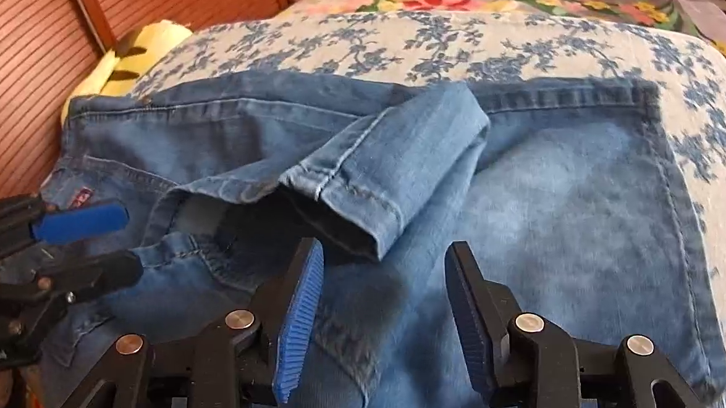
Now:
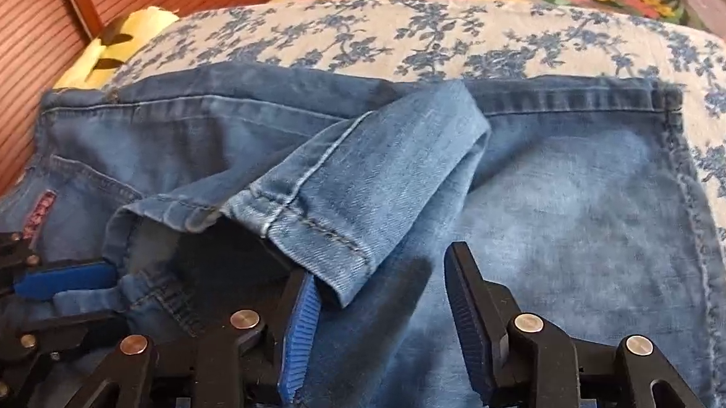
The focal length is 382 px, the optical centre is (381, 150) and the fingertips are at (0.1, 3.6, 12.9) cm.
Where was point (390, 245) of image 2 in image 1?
[414, 208]
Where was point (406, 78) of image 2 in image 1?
[416, 83]
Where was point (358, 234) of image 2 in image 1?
[390, 196]
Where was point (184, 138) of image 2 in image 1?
[221, 136]
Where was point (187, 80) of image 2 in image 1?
[220, 86]
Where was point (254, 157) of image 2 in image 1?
[288, 150]
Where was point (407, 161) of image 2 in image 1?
[424, 143]
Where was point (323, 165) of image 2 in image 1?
[358, 147]
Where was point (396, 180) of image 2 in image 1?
[417, 157]
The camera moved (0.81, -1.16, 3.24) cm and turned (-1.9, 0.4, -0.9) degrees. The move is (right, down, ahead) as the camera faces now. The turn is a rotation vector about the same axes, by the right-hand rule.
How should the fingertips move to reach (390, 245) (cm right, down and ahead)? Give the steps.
In image 1: (414, 208)
Lens distortion: small
Without the rotation = (414, 208) rotated by (1.9, -0.4, 0.9) degrees = (410, 196)
Shift in y = 196 - 245 = -49 px
Pixels from centre = 196 - 150 = 46 px
Depth = (focal length × move down - pixels from centre × move ahead) / shift = (382 × (-1.16) - 46 × 3.24) / (-49) = (-443.12 - 149.04) / (-49) = -592.16 / (-49) = 12.1 cm
Right of the camera = (x - centre x) × depth / focal length = (390 - 381) × 12.1 / 382 = 0.3 cm
Down from the camera = (y - centre y) × depth / focal length = (245 - 150) × 12.1 / 382 = 3.0 cm
From the fingertips = (right, down, depth) - fingertips = (0.3, 3.0, 12.1) - (0.1, 3.6, 12.9) = (0.2, -0.6, -0.8) cm
Is that point where the fingertips would close? yes
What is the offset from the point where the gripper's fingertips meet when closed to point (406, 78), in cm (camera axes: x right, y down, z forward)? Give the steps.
In image 1: (416, 83)
Lens distortion: small
Without the rotation = (416, 83) rotated by (1.9, -0.4, 0.9) degrees = (415, 70)
Shift in x = 415 - 406 = 9 px, too small to triangulate
Depth ≈ 26.0 cm
Right of the camera = (x - centre x) × depth / focal length = (406 - 381) × 26.0 / 382 = 1.7 cm
Down from the camera = (y - centre y) × depth / focal length = (78 - 150) × 26.0 / 382 = -4.9 cm
From the fingertips = (right, down, depth) - fingertips = (1.7, -4.9, 26.0) - (0.1, 3.6, 12.9) = (1.6, -8.5, 13.1) cm
Is that point where the fingertips would close? no
